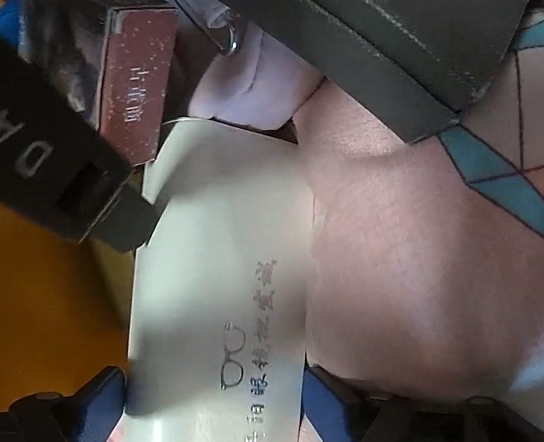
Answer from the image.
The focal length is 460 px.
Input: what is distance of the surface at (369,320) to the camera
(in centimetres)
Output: 11.7 centimetres
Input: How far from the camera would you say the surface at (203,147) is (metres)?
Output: 0.131 metres
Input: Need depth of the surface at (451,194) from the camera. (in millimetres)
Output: 103 millimetres
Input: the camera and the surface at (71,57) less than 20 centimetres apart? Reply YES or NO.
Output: YES
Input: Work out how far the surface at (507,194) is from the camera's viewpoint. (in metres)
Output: 0.094 metres
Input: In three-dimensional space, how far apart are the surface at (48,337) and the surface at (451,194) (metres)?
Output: 0.145 metres
